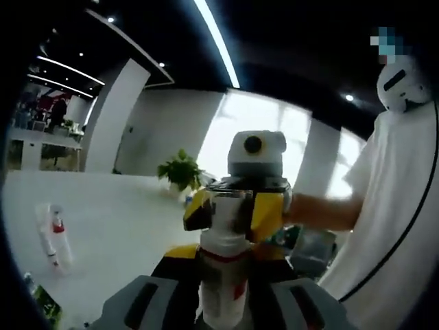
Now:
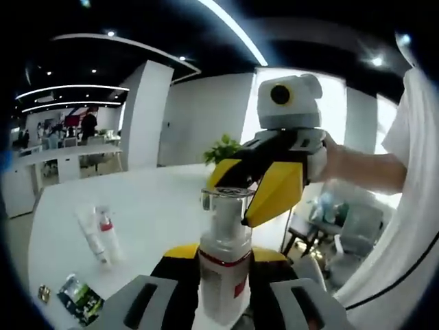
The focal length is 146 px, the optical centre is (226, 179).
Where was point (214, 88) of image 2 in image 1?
[182, 101]
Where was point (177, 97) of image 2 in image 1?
[146, 103]
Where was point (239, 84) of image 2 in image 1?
[208, 103]
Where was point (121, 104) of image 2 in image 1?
[92, 97]
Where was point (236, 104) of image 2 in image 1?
[199, 122]
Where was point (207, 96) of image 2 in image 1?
[174, 108]
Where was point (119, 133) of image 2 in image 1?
[83, 128]
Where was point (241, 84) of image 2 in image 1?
[209, 102]
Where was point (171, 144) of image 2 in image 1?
[130, 150]
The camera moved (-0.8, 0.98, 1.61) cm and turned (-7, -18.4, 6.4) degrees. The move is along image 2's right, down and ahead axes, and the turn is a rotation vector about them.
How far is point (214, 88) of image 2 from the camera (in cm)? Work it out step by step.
Match in image 1: (182, 101)
Lens distortion: too large to triangulate
Estimated depth ≈ 257.5 cm
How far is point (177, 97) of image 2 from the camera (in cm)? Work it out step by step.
Match in image 1: (146, 103)
Lens distortion: too large to triangulate
Estimated depth ≈ 304.7 cm
